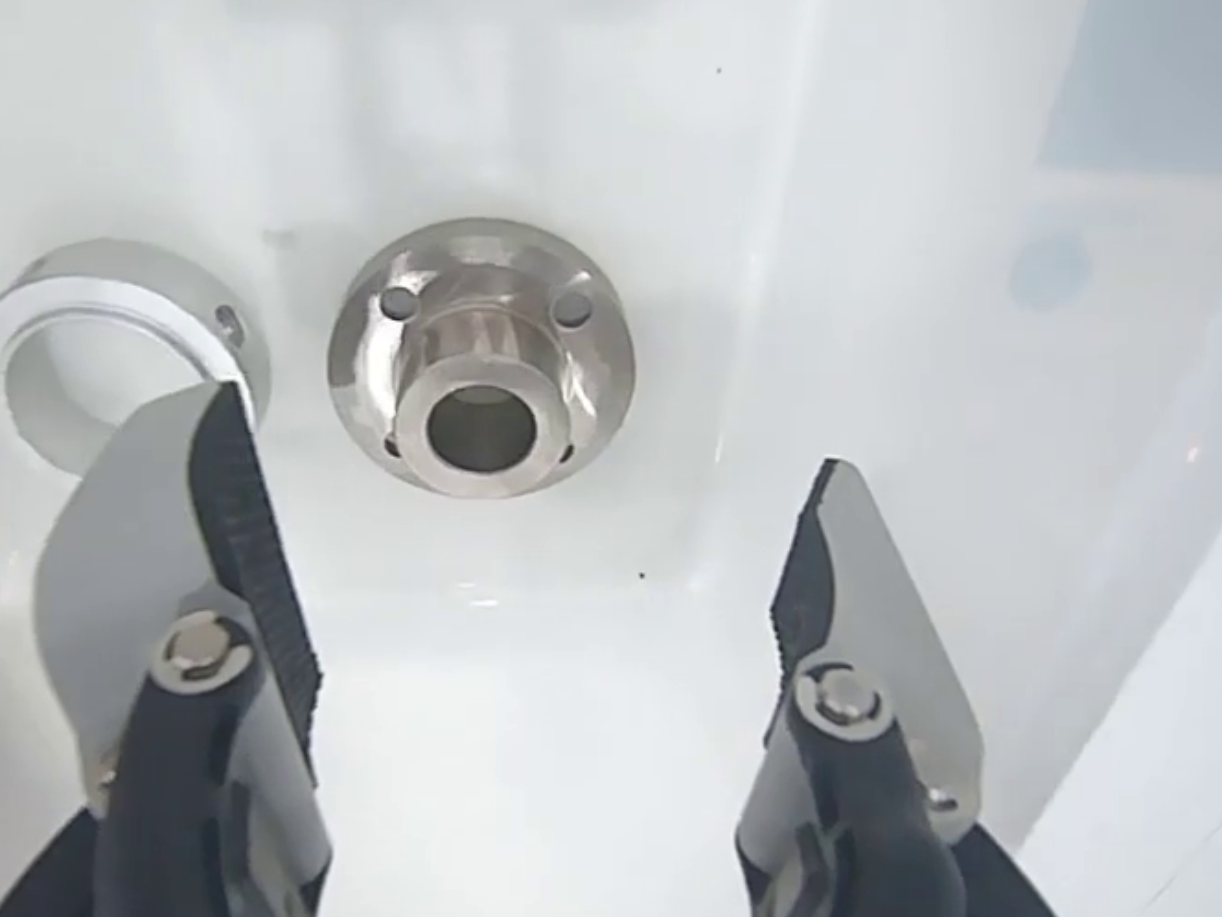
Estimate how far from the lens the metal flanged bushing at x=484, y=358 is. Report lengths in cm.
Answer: 14.3 cm
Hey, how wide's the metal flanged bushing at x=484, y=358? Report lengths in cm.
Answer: 5.5 cm
